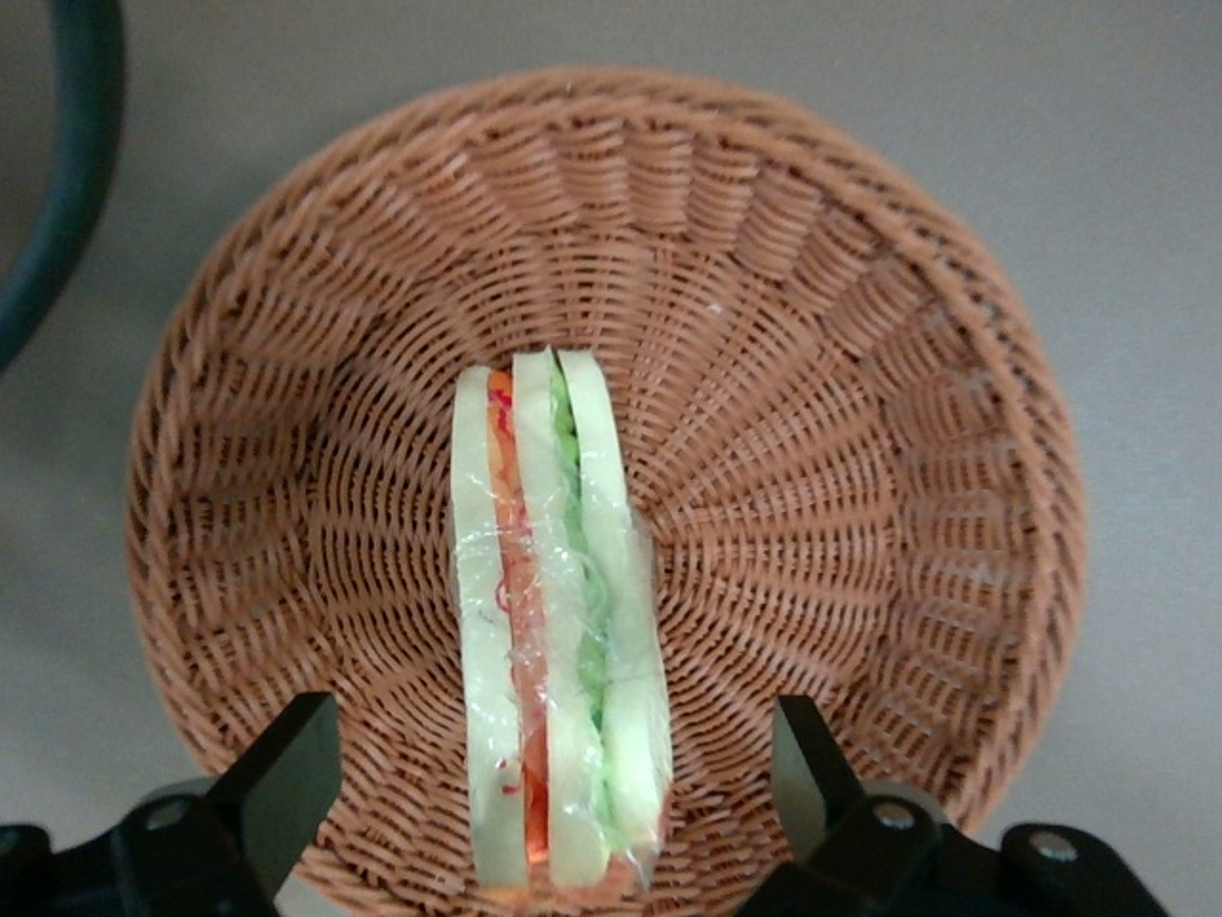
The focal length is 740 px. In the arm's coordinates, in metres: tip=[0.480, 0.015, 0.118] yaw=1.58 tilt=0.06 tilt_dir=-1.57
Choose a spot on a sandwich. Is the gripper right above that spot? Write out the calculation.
Sandwich: pixel (558, 631)
Spot straight below the gripper: (569, 674)
Gap right in the picture ≈ -0.004 m
Gap up in the picture ≈ 0.007 m
Picture right, in the arm's axes = (cos(yaw), sin(yaw)) = (cos(1.58), sin(1.58)) = (-0.009, 1.000)
Picture up, in the arm's axes = (-sin(yaw), cos(yaw)) = (-1.000, -0.009)
Move = gap right * picture right + gap up * picture up = -0.004 * (-0.009, 1.000) + 0.007 * (-1.000, -0.009) = (-0.007, -0.004) m
Goal = tip + move = (0.480, 0.015) + (-0.007, -0.004) = (0.473, 0.011) m
Distance to move = sqrt((-0.007)^2 + (-0.004)^2) = 0.008 m
Lined up (within 0.02 m)? 0.008 < 0.02, so yes
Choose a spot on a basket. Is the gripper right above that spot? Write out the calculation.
Basket: pixel (841, 325)
Spot straight below the gripper: (569, 674)
Gap right in the picture ≈ 0.082 m
Gap up in the picture ≈ 0.083 m
Picture right, in the arm's axes = (cos(yaw), sin(yaw)) = (cos(1.58), sin(1.58)) = (-0.009, 1.000)
Picture up, in the arm's axes = (-sin(yaw), cos(yaw)) = (-1.000, -0.009)
Move = gap right * picture right + gap up * picture up = 0.082 * (-0.009, 1.000) + 0.083 * (-1.000, -0.009) = (-0.084, 0.081) m
Goal = tip + move = (0.480, 0.015) + (-0.084, 0.081) = (0.396, 0.096) m
Distance to move = sqrt((-0.084)^2 + 0.081^2) = 0.117 m
Lined up (within 0.02 m)? 0.117 >= 0.02, so no
